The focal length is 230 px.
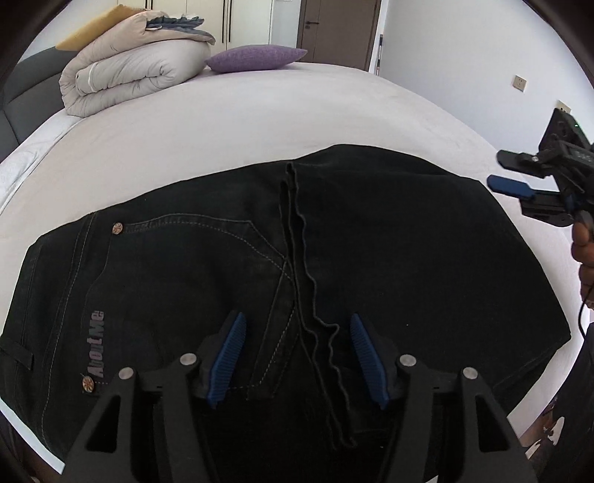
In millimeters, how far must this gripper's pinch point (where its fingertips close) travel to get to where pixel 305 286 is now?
17

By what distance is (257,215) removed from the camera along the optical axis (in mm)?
165

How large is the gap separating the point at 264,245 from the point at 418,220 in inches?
5.02

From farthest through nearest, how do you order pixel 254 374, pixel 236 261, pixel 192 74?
pixel 192 74, pixel 236 261, pixel 254 374

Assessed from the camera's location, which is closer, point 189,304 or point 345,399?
point 345,399

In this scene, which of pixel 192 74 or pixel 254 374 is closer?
pixel 254 374

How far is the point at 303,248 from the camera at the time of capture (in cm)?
14.5

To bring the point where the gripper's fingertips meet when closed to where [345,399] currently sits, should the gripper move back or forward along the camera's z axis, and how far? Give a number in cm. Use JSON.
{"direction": "back", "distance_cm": 4.2}

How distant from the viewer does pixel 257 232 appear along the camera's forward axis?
0.16 meters

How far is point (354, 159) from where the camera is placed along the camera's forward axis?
21.3 cm

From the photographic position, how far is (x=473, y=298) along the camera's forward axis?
13.0 cm

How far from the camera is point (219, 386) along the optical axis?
6.6 centimetres

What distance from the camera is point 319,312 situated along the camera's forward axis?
12.1cm

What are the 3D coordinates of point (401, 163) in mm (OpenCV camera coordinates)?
(118, -101, 218)

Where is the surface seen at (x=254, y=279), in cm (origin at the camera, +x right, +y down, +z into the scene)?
(-2.5, 1.5, 13.5)

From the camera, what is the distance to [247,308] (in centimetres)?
12.4

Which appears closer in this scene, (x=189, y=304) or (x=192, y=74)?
(x=189, y=304)

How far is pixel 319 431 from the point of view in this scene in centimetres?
8.3

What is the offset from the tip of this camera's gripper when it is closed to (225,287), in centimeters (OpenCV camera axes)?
(-4.2, -1.5, 0.0)

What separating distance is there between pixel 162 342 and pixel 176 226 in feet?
0.29

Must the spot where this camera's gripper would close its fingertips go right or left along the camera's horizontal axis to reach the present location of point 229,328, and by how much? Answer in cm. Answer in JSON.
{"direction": "left", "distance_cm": 2.9}

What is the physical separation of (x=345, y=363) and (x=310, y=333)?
2.5 cm

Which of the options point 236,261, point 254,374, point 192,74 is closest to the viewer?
point 254,374

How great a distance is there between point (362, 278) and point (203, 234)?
0.11 meters

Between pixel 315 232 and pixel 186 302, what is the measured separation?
0.311 feet

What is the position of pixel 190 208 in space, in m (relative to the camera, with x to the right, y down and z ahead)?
(-0.086, -0.037, 0.168)

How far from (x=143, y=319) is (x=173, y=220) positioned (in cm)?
8.1
